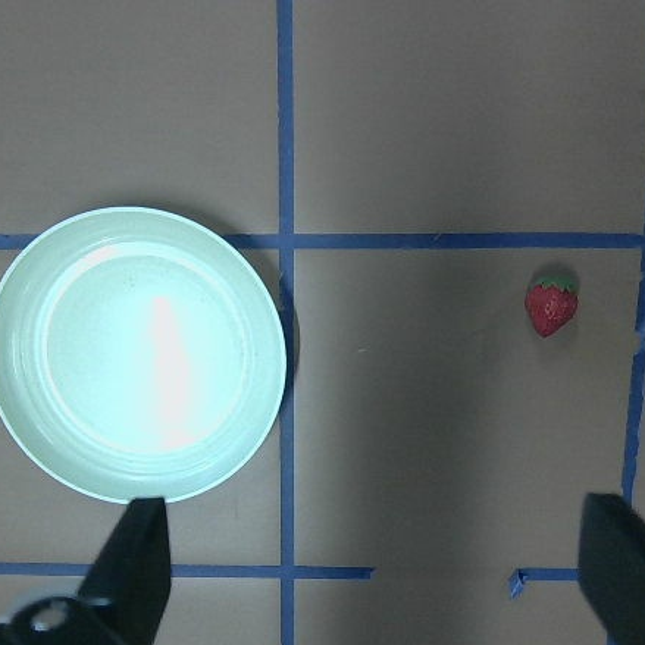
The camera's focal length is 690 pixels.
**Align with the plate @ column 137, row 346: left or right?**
For the plate @ column 137, row 346, it's left.

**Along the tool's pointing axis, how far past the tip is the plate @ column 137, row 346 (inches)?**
About 12.0 inches.

